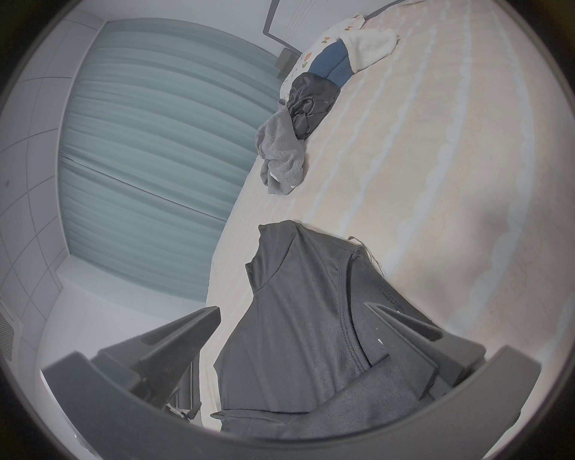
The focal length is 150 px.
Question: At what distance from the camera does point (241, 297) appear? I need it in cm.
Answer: 42.7 centimetres.

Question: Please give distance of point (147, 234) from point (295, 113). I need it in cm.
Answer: 213.6 centimetres.

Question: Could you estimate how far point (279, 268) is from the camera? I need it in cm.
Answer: 28.1 centimetres.

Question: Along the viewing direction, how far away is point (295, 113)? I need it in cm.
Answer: 35.5 centimetres.

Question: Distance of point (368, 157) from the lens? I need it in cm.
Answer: 18.0 centimetres.

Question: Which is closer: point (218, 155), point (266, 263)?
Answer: Point (266, 263).

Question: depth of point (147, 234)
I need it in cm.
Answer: 151.9 centimetres.

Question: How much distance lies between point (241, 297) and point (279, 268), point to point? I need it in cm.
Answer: 22.9 centimetres.

